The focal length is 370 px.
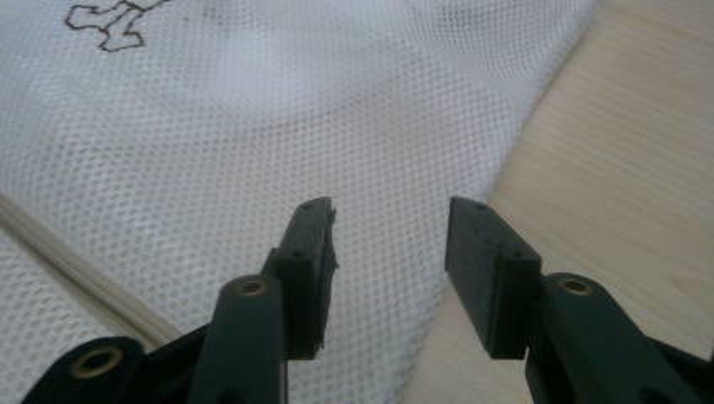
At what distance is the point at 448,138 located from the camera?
0.675ft

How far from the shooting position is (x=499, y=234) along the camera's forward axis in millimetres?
82

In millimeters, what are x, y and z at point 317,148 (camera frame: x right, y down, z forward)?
(-21, -29, 201)

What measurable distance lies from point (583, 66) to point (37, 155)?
32.9cm

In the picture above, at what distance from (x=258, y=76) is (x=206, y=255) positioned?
11.5 centimetres

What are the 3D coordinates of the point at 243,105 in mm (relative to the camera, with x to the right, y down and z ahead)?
(-64, -55, 207)

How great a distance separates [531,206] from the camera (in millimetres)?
191

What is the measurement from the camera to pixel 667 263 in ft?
0.585

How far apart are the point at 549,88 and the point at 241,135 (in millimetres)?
196

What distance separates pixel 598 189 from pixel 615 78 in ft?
0.335

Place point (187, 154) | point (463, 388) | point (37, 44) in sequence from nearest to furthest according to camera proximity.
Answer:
point (463, 388)
point (187, 154)
point (37, 44)

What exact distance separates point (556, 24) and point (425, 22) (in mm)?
97

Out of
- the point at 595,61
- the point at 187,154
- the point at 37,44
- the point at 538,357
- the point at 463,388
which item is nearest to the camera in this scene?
the point at 538,357

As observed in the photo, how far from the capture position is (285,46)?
23.3 centimetres

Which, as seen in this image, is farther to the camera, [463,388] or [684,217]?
[684,217]

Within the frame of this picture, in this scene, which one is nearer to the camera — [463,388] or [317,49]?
[463,388]

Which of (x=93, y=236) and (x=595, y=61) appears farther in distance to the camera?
(x=595, y=61)

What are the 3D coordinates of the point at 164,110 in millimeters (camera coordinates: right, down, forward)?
(-106, -50, 200)

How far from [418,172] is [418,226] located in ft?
0.107

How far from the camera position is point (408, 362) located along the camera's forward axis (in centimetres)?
14.7

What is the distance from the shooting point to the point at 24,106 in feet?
0.624

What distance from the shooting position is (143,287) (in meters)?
0.154

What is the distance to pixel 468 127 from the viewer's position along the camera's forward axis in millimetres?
209
